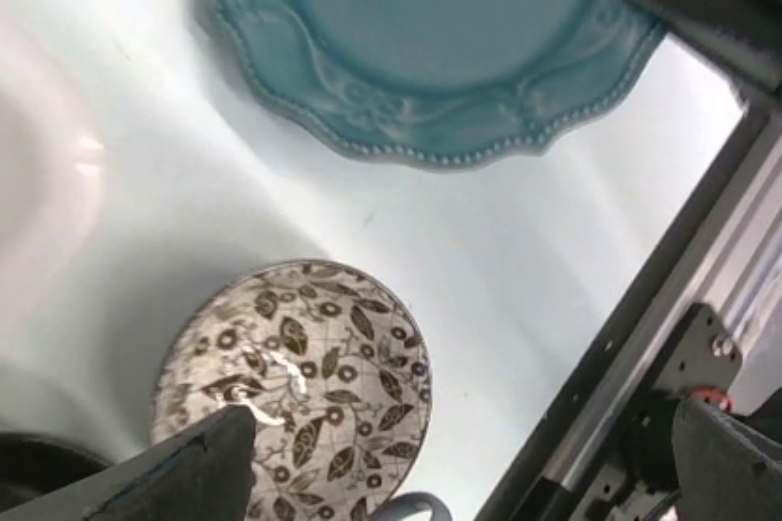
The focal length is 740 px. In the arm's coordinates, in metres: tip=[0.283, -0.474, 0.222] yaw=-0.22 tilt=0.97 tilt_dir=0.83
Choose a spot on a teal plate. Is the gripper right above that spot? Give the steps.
Teal plate: at (437, 19)
Spot straight below the gripper: (200, 346)
Offset right in the image ≈ 0.090 m
Offset up in the image ≈ 0.136 m
Image right, in the arm's axes = (cos(yaw), sin(yaw)) = (cos(-0.22), sin(-0.22)) = (0.976, -0.218)
Image up, in the arm's axes = (-sin(yaw), cos(yaw)) = (0.218, 0.976)
Move = offset right × image right + offset up × image up = 0.090 × (0.976, -0.218) + 0.136 × (0.218, 0.976) = (0.117, 0.113) m
Goal = tip + move = (0.283, -0.474) + (0.117, 0.113) = (0.400, -0.361) m
Distance to move = √(0.117² + 0.113²) = 0.163 m
Lined up (within 0.02 m)? 0.163 ≥ 0.02, so no
